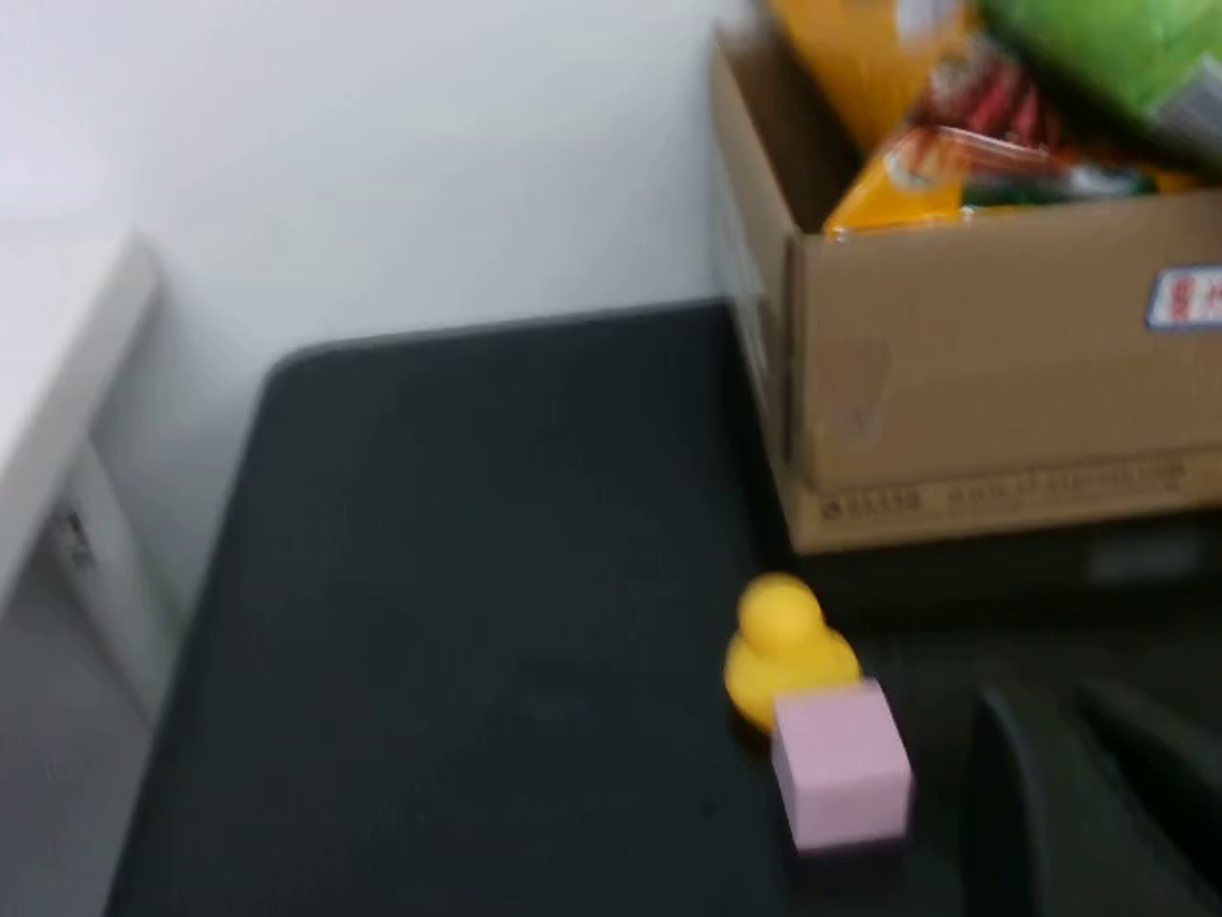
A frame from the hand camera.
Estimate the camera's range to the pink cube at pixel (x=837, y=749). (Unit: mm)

roughly 372mm

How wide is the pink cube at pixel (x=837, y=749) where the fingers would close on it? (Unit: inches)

roughly 1.6in

